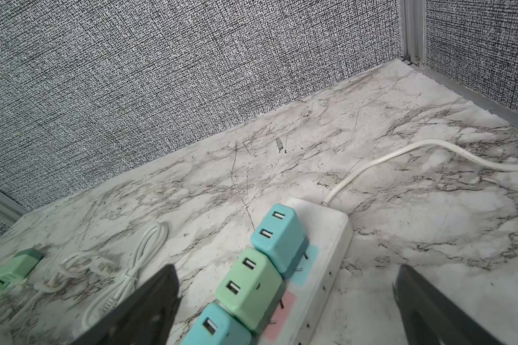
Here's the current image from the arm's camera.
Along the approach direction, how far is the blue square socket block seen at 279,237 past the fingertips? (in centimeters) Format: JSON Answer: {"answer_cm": 6.9}
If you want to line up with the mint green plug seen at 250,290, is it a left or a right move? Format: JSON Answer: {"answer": "left"}
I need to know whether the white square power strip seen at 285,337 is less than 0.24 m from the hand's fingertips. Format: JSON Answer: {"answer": true}
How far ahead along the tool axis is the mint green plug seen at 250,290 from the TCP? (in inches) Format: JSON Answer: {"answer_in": 1.5}
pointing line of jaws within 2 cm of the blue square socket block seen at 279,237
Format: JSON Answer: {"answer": false}
